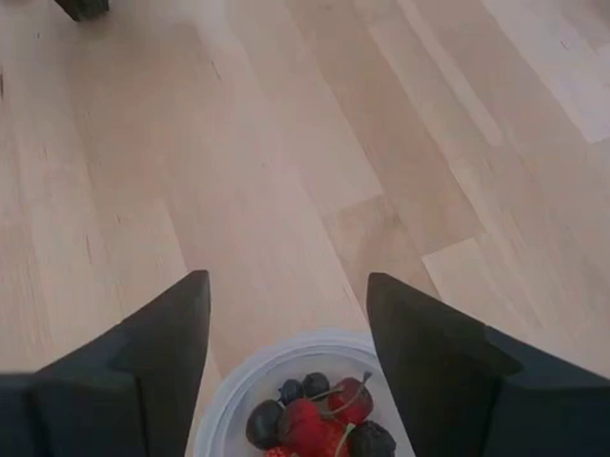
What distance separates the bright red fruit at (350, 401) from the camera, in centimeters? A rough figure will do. 21
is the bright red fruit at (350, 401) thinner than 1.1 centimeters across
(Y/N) N.
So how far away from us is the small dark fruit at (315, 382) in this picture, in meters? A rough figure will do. 0.22
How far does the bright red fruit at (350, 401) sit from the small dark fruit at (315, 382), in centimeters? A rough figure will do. 2
